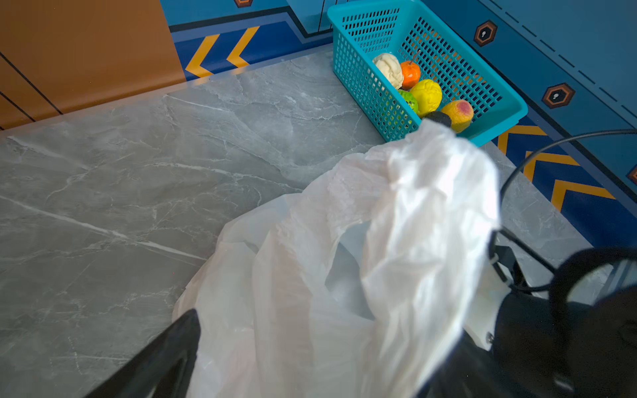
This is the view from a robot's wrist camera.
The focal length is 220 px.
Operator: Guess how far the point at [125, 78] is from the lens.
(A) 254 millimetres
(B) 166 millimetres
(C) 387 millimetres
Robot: (C) 387 millimetres
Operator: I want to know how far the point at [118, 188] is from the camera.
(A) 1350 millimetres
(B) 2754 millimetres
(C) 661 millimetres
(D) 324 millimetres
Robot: (D) 324 millimetres
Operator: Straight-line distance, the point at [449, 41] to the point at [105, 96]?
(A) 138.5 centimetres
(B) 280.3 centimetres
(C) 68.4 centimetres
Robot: (C) 68.4 centimetres
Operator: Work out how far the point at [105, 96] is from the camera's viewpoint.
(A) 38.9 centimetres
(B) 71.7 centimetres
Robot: (A) 38.9 centimetres
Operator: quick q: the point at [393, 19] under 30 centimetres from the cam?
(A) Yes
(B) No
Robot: (B) No
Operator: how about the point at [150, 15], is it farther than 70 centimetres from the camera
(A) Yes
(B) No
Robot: (B) No
